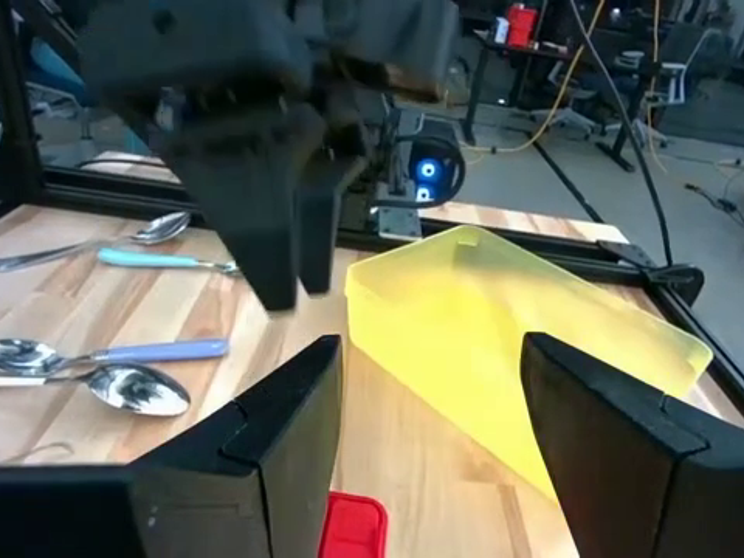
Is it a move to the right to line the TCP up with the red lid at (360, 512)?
Nope.
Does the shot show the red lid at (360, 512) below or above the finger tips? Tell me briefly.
In the shot, the red lid at (360, 512) is below the finger tips.
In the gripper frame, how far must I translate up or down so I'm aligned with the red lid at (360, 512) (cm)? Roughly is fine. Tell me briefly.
A correction of 12 centimeters down.
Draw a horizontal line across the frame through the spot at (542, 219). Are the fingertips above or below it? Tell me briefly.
In the frame, the fingertips are below the spot at (542, 219).
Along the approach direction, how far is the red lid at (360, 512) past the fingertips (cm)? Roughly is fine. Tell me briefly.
Something like 7 centimeters.
